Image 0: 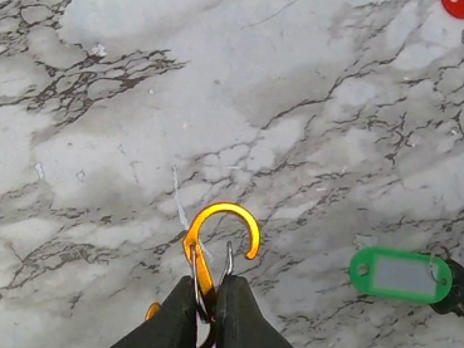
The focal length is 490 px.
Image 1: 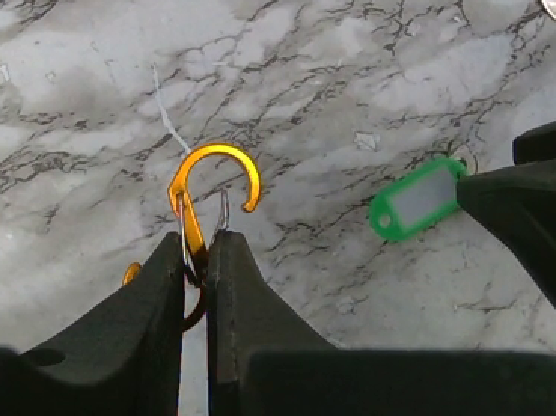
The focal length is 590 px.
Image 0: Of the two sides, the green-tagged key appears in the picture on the right.
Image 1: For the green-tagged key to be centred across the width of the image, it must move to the left.
